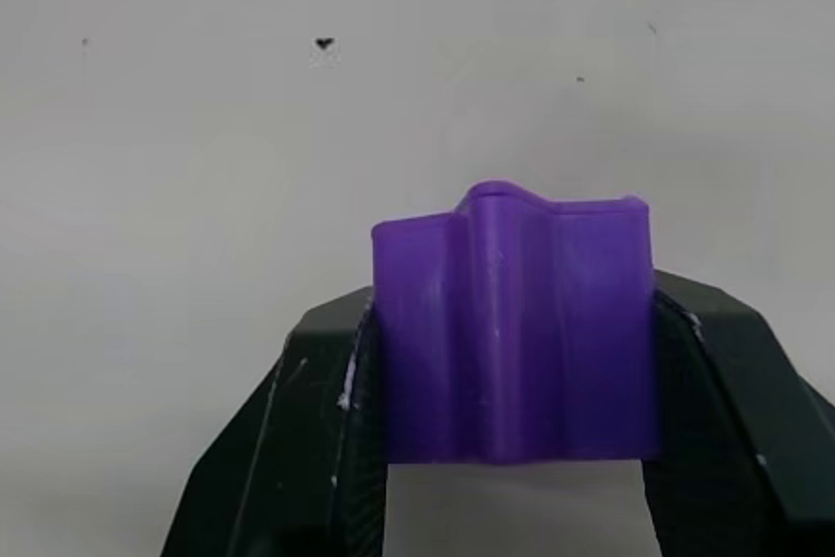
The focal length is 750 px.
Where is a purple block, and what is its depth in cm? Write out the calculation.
Location: (512, 329)
Edges: (510, 182), (517, 462)
Apparent size = √((517 - 510)² + (462 - 182)²) = 280 px
True size ≈ 2.9 cm
Depth = focal length × true size / apparent size = 750 × 2.9 / 280 = 7.8 cm
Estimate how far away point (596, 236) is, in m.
0.082
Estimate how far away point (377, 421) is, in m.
0.080
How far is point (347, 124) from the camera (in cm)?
11.8
